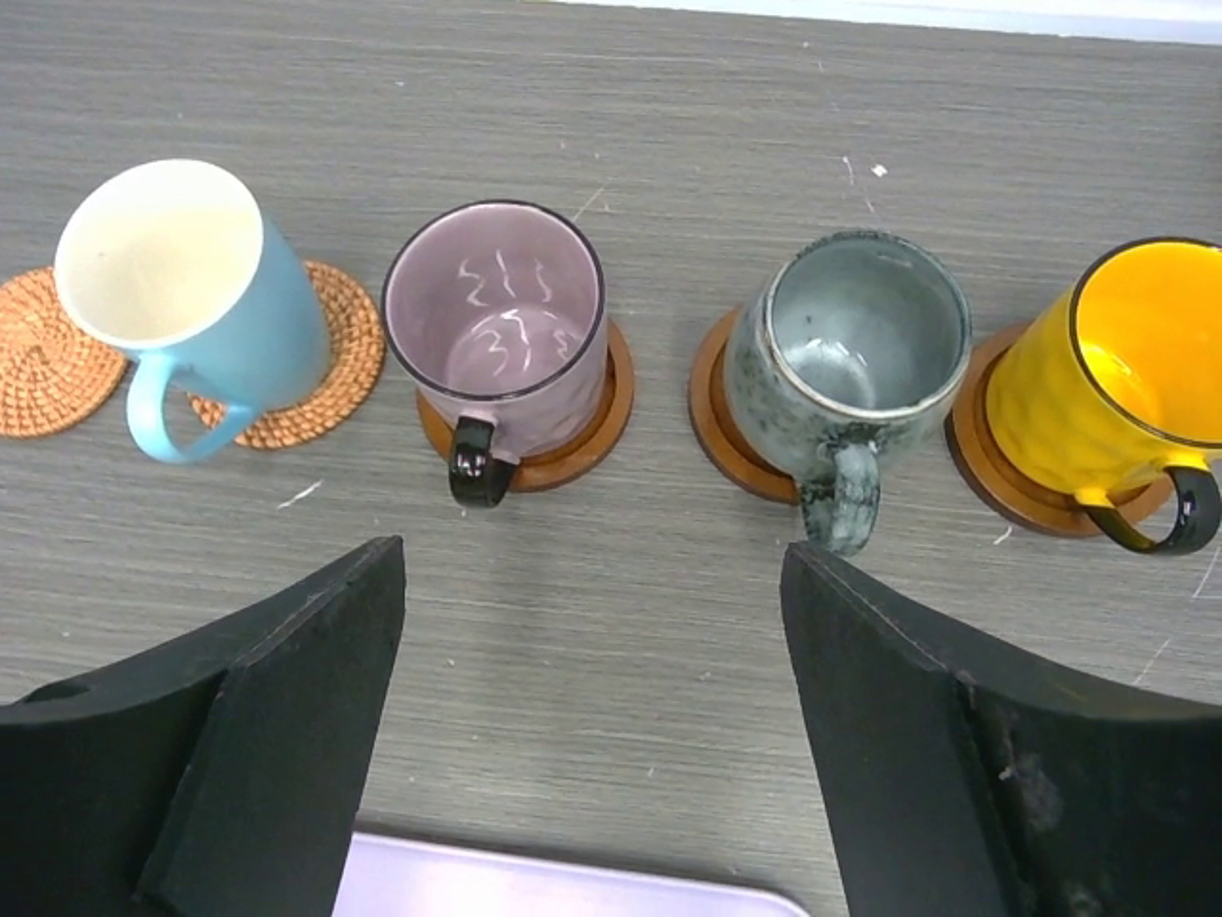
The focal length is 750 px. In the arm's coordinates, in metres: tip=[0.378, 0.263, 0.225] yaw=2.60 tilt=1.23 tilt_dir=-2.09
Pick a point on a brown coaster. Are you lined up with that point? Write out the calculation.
Brown coaster: pixel (358, 344)
Going straight down, the gripper lands at: (620, 662)
Gap right in the picture ≈ -0.135 m
Gap up in the picture ≈ 0.159 m
Picture right, in the arm's axes = (cos(yaw), sin(yaw)) = (cos(2.60), sin(2.60)) = (-0.857, 0.516)
Picture up, in the arm's axes = (-sin(yaw), cos(yaw)) = (-0.516, -0.857)
Move = gap right × picture right + gap up × picture up = -0.135 × (-0.857, 0.516) + 0.159 × (-0.516, -0.857) = (0.034, -0.206) m
New position = tip + move = (0.378, 0.263) + (0.034, -0.206) = (0.412, 0.057) m
Length of the move = √(0.034² + (-0.206)²) = 0.209 m
Lined up (within 0.02 m)? 0.209 ≥ 0.02, so no
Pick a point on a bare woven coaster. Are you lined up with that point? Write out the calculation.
Bare woven coaster: pixel (62, 373)
Going straight down, the gripper lands at: (620, 662)
Gap right in the picture ≈ -0.293 m
Gap up in the picture ≈ 0.146 m
Picture right, in the arm's axes = (cos(yaw), sin(yaw)) = (cos(2.60), sin(2.60)) = (-0.857, 0.516)
Picture up, in the arm's axes = (-sin(yaw), cos(yaw)) = (-0.516, -0.857)
Move = gap right × picture right + gap up × picture up = -0.293 × (-0.857, 0.516) + 0.146 × (-0.516, -0.857) = (0.176, -0.276) m
New position = tip + move = (0.378, 0.263) + (0.176, -0.276) = (0.554, -0.013) m
Length of the move = √(0.176² + (-0.276)²) = 0.327 m
Lined up (within 0.02 m)? 0.327 ≥ 0.02, so no
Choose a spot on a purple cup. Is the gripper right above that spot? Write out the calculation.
Purple cup: pixel (493, 295)
Going straight down, the gripper lands at: (620, 662)
Gap right in the picture ≈ -0.059 m
Gap up in the picture ≈ 0.168 m
Picture right, in the arm's axes = (cos(yaw), sin(yaw)) = (cos(2.60), sin(2.60)) = (-0.857, 0.516)
Picture up, in the arm's axes = (-sin(yaw), cos(yaw)) = (-0.516, -0.857)
Move = gap right × picture right + gap up × picture up = -0.059 × (-0.857, 0.516) + 0.168 × (-0.516, -0.857) = (-0.036, -0.174) m
New position = tip + move = (0.378, 0.263) + (-0.036, -0.174) = (0.342, 0.089) m
Length of the move = √((-0.036)² + (-0.174)²) = 0.178 m
Lined up (within 0.02 m)? 0.178 ≥ 0.02, so no
